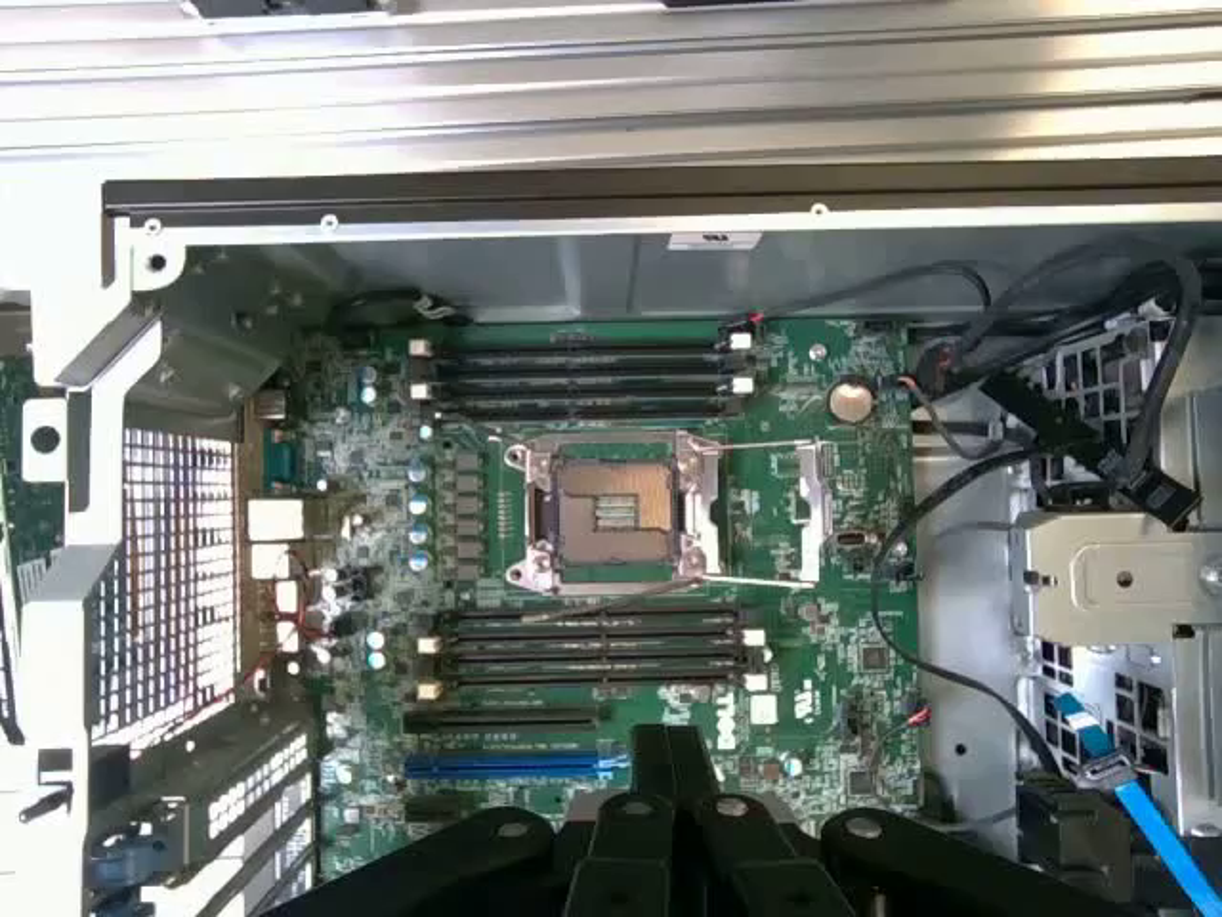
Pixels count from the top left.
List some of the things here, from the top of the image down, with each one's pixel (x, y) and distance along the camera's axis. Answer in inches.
black power cable: [948, 268], 10.8 in
black power cable: [1186, 277], 10.0 in
black RAM slot: [575, 354], 14.2 in
black RAM slot: [461, 379], 14.1 in
black RAM slot: [573, 386], 14.1 in
black RAM slot: [590, 394], 14.1 in
black RAM slot: [720, 407], 14.1 in
black power cable: [961, 480], 12.3 in
metal CPU socket: [608, 512], 14.1 in
green computer motherboard: [550, 543], 14.0 in
black RAM slot: [715, 625], 13.9 in
black RAM slot: [558, 652], 14.0 in
black RAM slot: [674, 675], 13.9 in
white plastic connector: [426, 690], 13.3 in
black RAM slot: [426, 719], 13.8 in
blue expansion slot: [547, 765], 13.7 in

